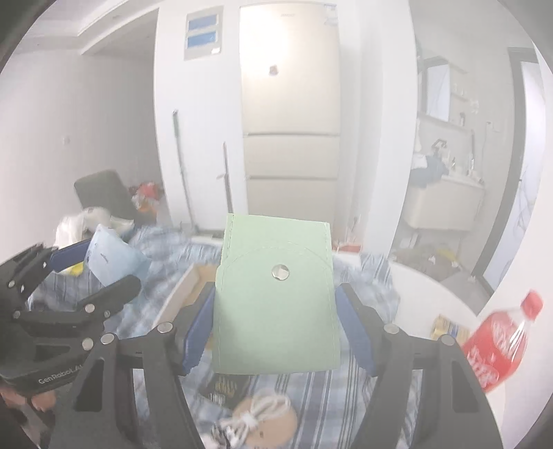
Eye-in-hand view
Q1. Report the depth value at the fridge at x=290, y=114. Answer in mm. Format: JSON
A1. {"result_mm": 985}

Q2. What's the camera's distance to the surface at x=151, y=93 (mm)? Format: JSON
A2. {"result_mm": 2543}

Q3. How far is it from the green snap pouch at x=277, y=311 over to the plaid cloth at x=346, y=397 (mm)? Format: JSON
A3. {"result_mm": 240}

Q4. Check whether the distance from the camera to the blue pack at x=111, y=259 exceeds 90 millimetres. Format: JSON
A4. {"result": true}

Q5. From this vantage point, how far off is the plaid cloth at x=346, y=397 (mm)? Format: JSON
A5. {"result_mm": 218}

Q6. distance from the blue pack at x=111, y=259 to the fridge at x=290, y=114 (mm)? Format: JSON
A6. {"result_mm": 1082}

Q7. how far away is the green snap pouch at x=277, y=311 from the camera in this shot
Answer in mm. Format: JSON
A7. {"result_mm": 111}

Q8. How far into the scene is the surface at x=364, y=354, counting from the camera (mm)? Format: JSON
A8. {"result_mm": 67}

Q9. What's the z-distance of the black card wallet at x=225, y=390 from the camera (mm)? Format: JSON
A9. {"result_mm": 216}

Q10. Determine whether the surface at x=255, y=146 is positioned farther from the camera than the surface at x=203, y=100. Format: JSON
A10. {"result": false}

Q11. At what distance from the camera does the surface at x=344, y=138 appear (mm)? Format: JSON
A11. {"result_mm": 1498}

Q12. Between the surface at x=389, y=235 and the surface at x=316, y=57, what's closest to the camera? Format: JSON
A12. {"result": "surface at x=316, y=57"}

